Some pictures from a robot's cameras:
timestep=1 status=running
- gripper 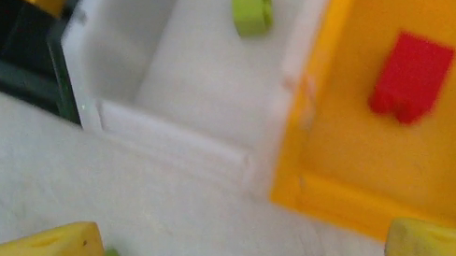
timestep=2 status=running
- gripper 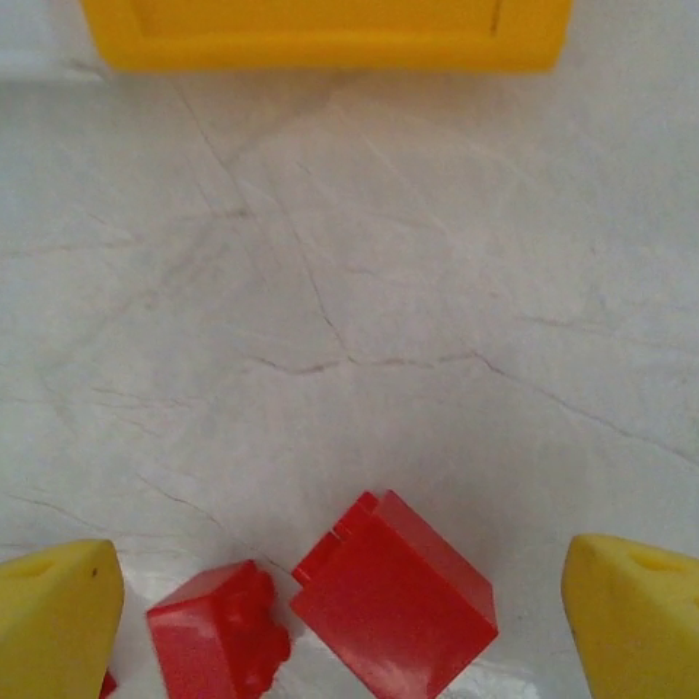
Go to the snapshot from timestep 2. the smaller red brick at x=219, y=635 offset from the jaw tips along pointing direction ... 28 mm
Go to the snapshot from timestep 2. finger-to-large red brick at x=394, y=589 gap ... 46 mm
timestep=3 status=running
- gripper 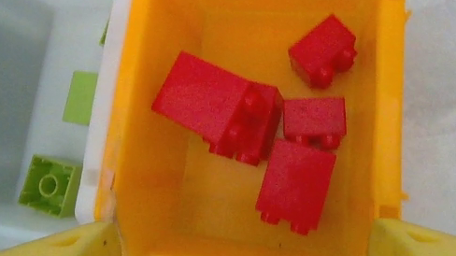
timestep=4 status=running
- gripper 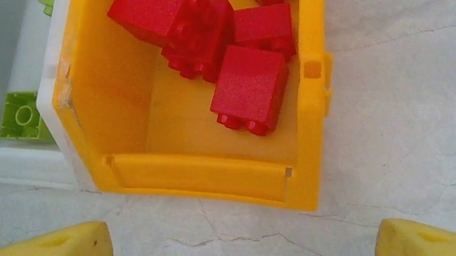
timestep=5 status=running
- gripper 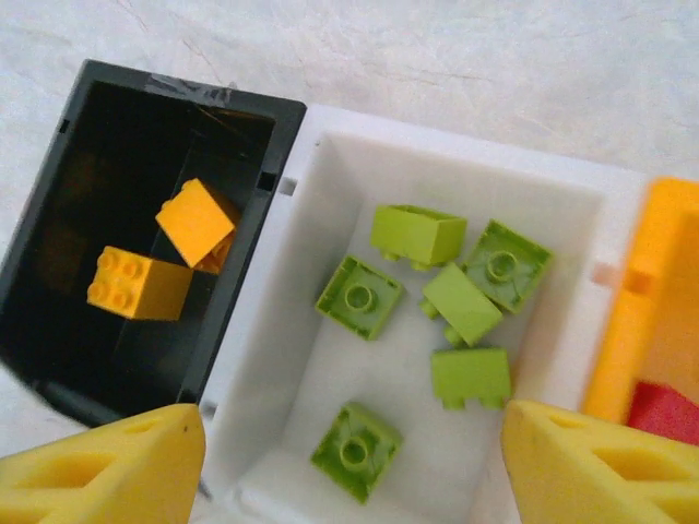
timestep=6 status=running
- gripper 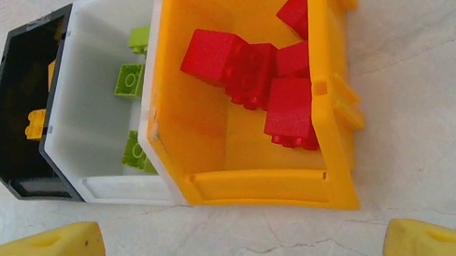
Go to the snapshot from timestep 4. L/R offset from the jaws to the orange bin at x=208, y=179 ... left by 16 mm
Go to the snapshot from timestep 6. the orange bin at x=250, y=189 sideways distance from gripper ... right by 7 mm
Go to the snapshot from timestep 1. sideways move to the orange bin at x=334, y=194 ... right by 47 mm
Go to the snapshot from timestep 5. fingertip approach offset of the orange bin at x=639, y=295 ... 41 mm
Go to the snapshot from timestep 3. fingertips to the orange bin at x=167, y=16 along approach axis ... 116 mm
